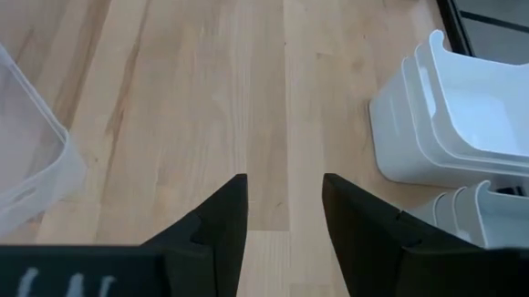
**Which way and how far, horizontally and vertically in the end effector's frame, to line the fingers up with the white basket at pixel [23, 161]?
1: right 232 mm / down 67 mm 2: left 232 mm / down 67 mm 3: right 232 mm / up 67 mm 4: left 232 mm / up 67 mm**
2: left 232 mm / down 67 mm

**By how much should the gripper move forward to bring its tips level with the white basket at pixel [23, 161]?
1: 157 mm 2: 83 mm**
1: 157 mm

